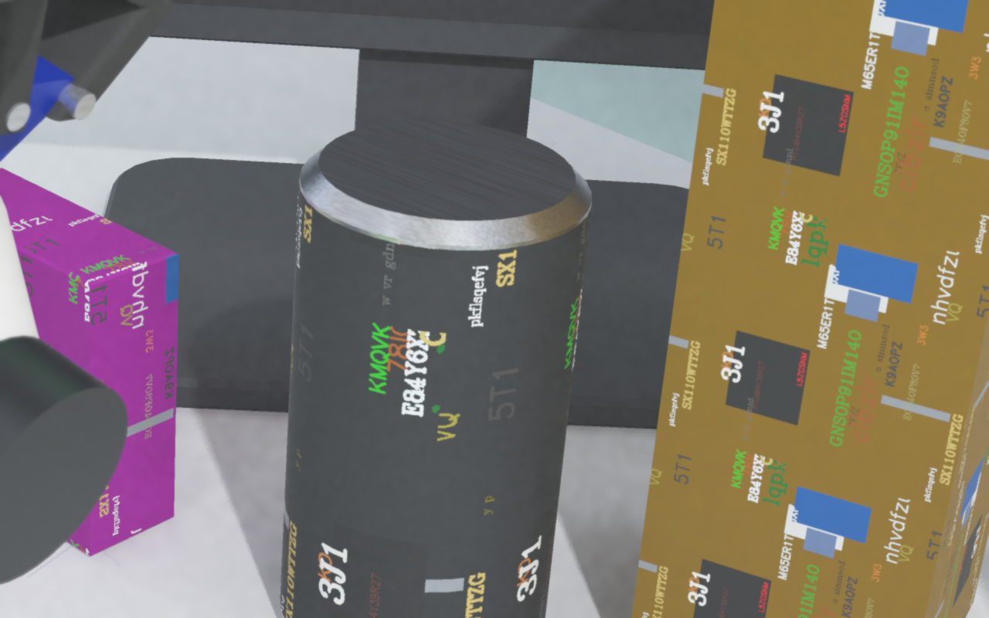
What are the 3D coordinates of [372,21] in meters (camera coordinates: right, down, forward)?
(-0.038, -0.088, 0.640)

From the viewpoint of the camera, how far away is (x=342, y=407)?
18.26 inches

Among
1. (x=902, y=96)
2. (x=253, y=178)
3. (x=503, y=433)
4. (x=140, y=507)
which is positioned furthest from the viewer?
(x=253, y=178)

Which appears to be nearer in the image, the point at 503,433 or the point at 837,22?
the point at 837,22

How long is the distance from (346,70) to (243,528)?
1.177 ft

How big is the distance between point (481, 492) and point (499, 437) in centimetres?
1.4

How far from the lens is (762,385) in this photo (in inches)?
18.14

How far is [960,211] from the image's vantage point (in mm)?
426

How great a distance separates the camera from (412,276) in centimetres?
44.3

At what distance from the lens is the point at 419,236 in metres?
0.440

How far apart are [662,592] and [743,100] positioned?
125 mm

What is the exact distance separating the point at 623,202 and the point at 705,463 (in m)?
0.281

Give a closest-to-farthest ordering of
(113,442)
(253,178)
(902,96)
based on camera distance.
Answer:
(113,442), (902,96), (253,178)

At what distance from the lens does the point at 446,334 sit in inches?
17.67

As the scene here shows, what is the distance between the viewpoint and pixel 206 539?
546 millimetres

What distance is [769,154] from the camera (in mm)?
440

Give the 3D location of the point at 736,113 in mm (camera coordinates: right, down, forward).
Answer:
(51, -41, 439)

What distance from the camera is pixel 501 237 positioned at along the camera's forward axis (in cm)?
44.3

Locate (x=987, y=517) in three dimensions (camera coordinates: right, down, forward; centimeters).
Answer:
(12.4, 5.3, 52.5)

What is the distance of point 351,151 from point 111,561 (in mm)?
134

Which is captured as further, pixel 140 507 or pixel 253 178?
pixel 253 178

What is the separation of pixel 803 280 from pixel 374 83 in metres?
0.246

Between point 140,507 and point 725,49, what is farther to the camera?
point 140,507
